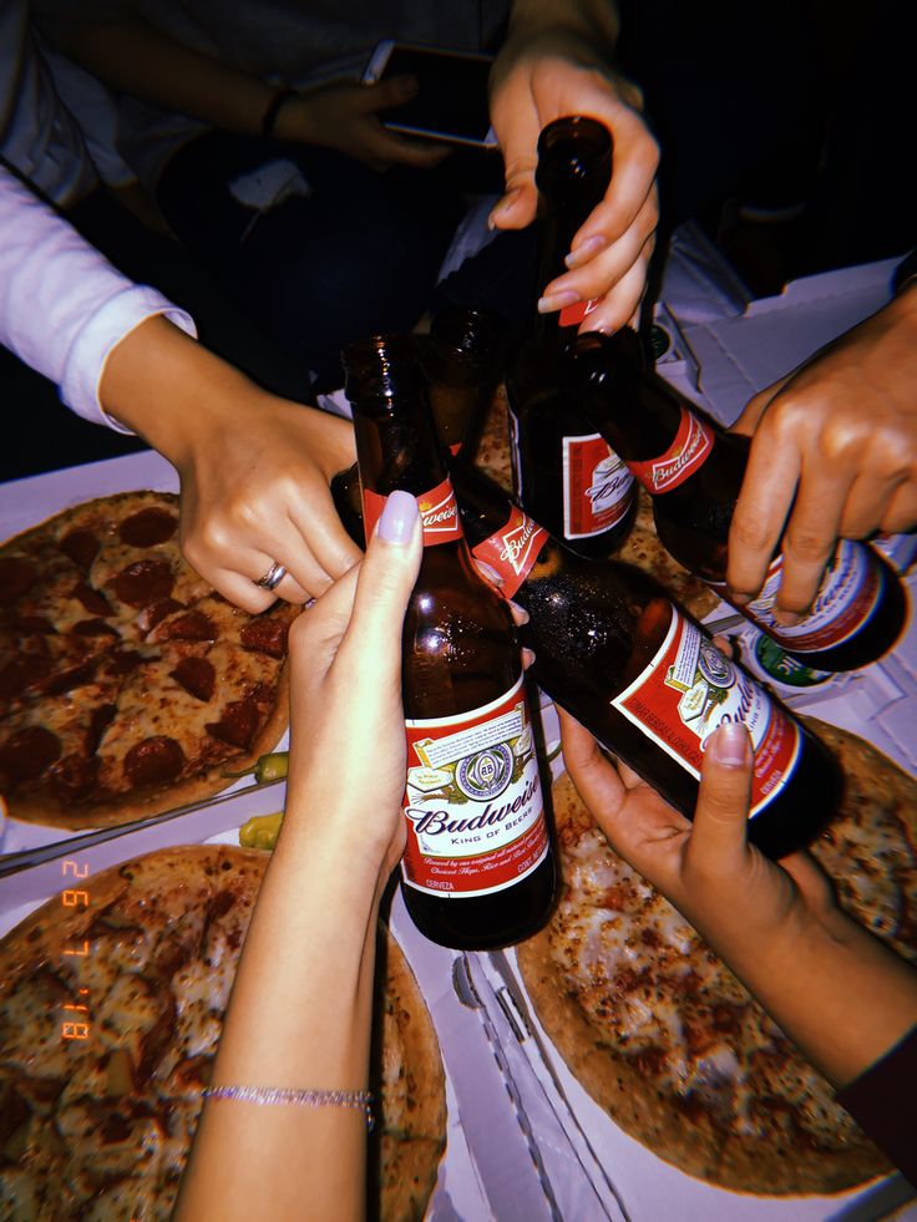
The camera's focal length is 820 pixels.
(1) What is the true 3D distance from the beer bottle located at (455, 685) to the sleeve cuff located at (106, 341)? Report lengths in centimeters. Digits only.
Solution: 24
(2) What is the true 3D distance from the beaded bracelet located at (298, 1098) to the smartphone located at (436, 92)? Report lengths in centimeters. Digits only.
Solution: 58
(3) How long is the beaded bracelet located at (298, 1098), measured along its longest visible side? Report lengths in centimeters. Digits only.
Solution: 5
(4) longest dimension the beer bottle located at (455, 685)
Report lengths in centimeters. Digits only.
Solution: 23
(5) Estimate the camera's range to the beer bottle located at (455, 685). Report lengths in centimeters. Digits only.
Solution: 31
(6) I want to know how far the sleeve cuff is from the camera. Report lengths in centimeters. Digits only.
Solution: 38
